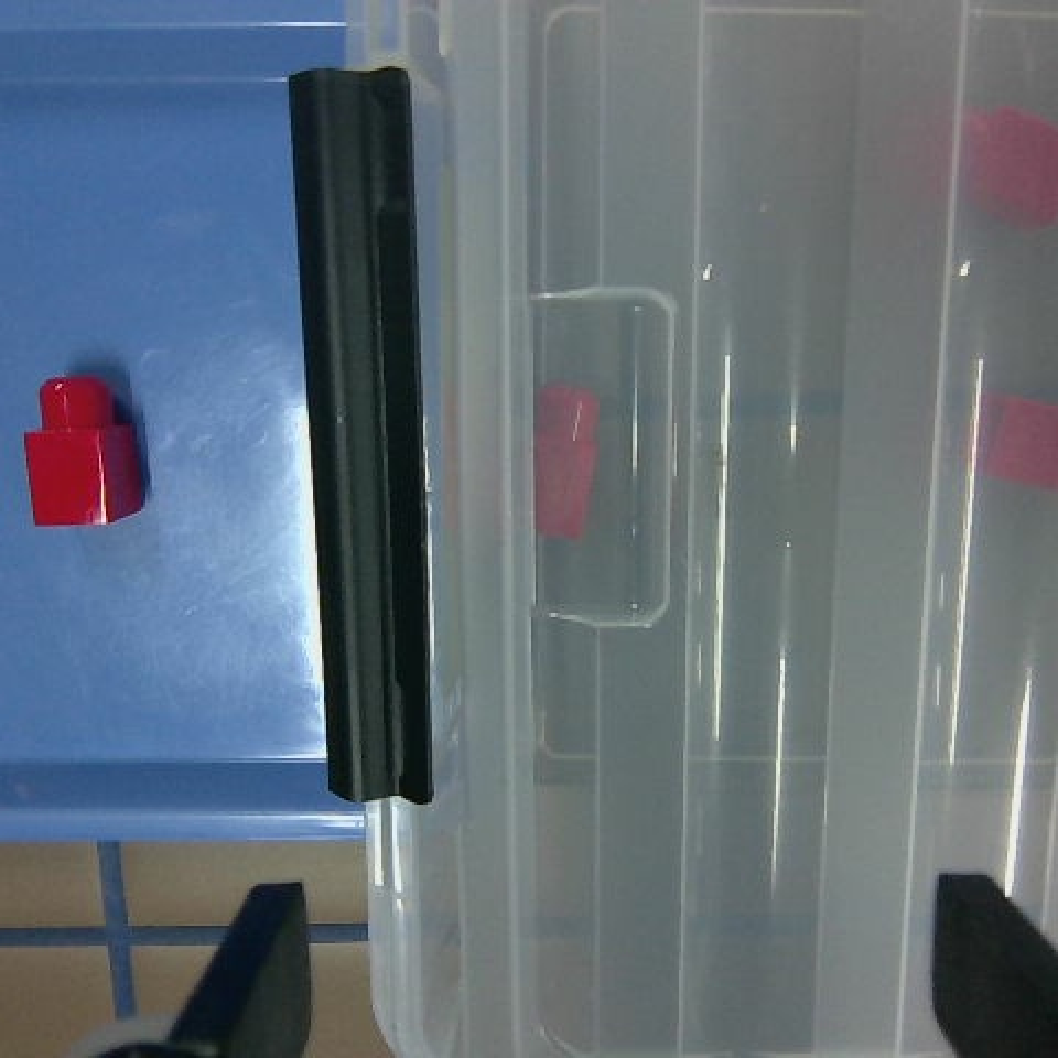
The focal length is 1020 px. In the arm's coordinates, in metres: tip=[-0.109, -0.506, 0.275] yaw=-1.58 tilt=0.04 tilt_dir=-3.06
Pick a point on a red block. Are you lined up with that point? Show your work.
Red block: at (84, 472)
Spot straight below the gripper: (566, 573)
Offset right in the image ~ -0.185 m
Offset up in the image ~ 0.050 m
Image right, in the arm's axes = (cos(yaw), sin(yaw)) = (cos(-1.58), sin(-1.58)) = (-0.009, -1.000)
Image up, in the arm's axes = (-sin(yaw), cos(yaw)) = (1.000, -0.009)
Move = offset right * image right + offset up * image up = -0.185 * (-0.009, -1.000) + 0.050 * (1.000, -0.009) = (0.052, 0.185) m
New position = tip + move = (-0.109, -0.506) + (0.052, 0.185) = (-0.057, -0.321) m
Distance to move = sqrt(0.052**2 + 0.185**2) = 0.192 m
Lined up (within 0.02 m)? 0.192 >= 0.02, so no
